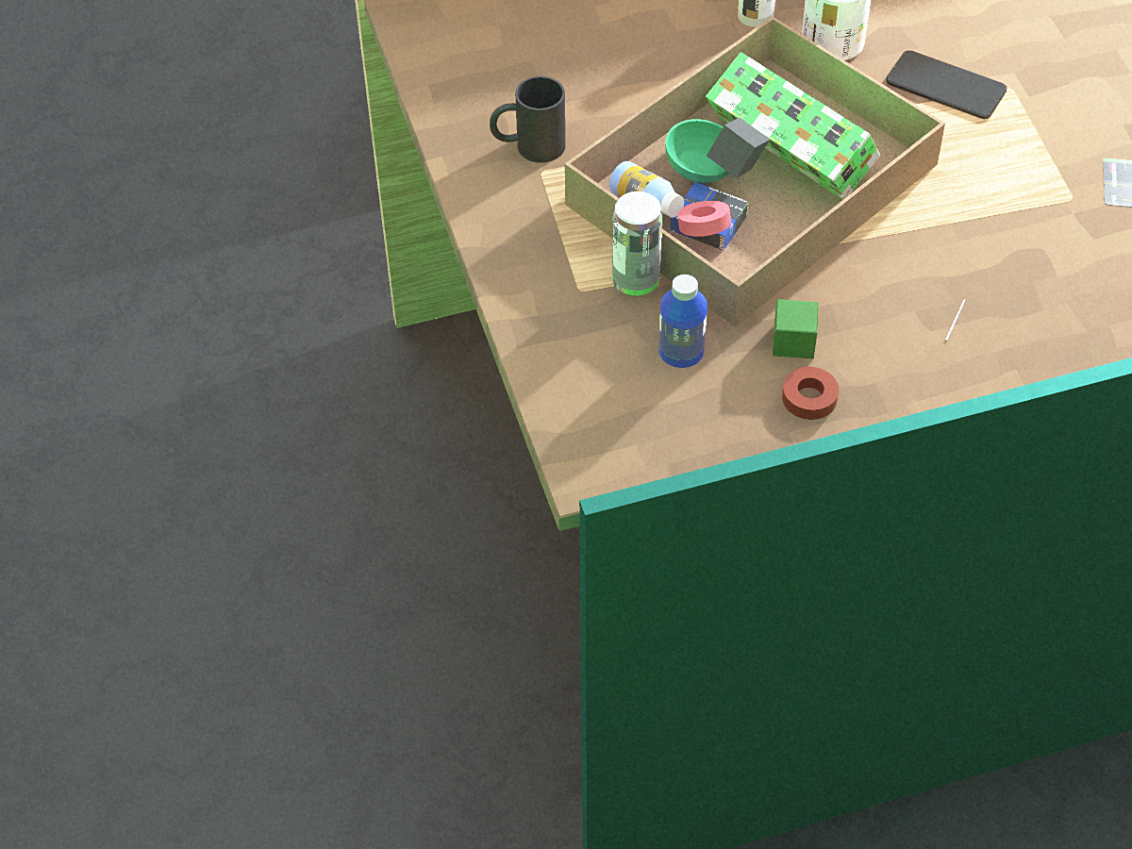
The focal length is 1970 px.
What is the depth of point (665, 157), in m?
2.631
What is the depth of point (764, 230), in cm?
254.6
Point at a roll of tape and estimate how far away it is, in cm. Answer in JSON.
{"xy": [704, 218], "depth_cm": 246.9}
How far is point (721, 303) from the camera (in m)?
2.443
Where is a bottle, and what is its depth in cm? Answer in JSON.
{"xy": [682, 324], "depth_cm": 234.7}
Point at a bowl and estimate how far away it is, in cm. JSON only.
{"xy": [694, 150], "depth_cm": 260.8}
